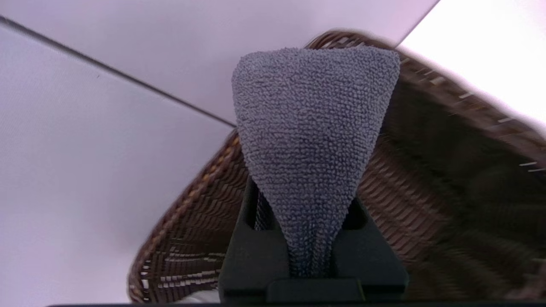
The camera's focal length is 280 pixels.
- What distance separates the surface at (123, 273) from the surface at (226, 139)? Measure in m.
= 0.188
- Does the surface at (487, 143) or the surface at (226, 139) sit farther from the camera?
= surface at (226, 139)
- How much distance separates the camera from the surface at (221, 126)? Measure in m.
= 0.219
- How far into the scene is the surface at (166, 76), counting from the camera? Measure in m.
= 0.166
- Next: the surface at (401, 240) or the surface at (233, 21), which is closer to the camera?
= surface at (233, 21)
- What's the range from the camera to the surface at (123, 273)? Measure in m.
= 0.283
- Give an estimate of the distance between the surface at (221, 126) and the surface at (166, 76). Measure in m.
= 0.063
